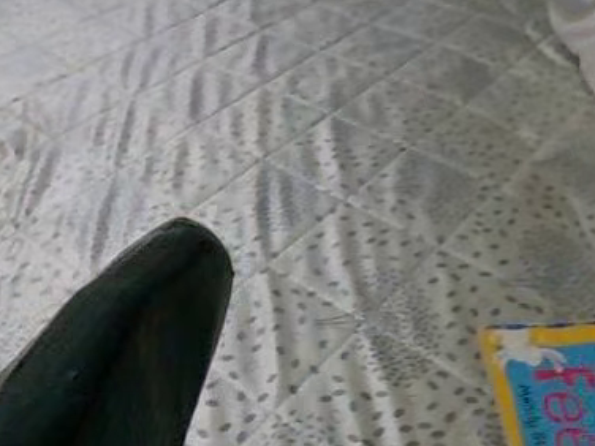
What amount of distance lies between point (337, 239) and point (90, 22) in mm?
516

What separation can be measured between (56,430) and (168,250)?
3.2 centimetres

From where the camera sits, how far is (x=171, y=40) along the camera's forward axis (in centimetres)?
81.9

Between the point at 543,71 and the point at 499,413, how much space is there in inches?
17.64

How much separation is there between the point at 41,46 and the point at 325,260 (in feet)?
1.686

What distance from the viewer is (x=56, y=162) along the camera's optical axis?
66.3 centimetres

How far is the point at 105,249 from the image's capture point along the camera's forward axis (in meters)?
0.569

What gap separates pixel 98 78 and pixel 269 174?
10.91 inches

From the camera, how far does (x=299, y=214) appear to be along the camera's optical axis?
0.576 m

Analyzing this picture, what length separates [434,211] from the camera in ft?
1.855

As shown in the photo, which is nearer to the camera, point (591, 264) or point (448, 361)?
point (448, 361)

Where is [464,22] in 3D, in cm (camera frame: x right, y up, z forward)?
(21.4, 25.6, 80.2)

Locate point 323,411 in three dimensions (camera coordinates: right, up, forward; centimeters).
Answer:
(1.9, -12.8, 43.7)

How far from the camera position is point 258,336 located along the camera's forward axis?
488 mm

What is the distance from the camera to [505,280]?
0.503 metres

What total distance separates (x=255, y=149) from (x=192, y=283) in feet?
1.856

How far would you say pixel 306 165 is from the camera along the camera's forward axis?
624mm

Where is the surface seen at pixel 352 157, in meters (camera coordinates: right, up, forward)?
(0.054, 0.064, 0.626)

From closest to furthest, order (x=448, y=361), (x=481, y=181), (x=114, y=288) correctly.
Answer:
(x=114, y=288) → (x=448, y=361) → (x=481, y=181)

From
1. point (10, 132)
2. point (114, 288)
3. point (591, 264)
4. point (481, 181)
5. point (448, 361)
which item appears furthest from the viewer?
point (10, 132)

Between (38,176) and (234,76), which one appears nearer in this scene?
(38,176)

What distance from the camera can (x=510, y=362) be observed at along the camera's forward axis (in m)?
0.443

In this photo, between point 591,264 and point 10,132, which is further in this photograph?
point 10,132
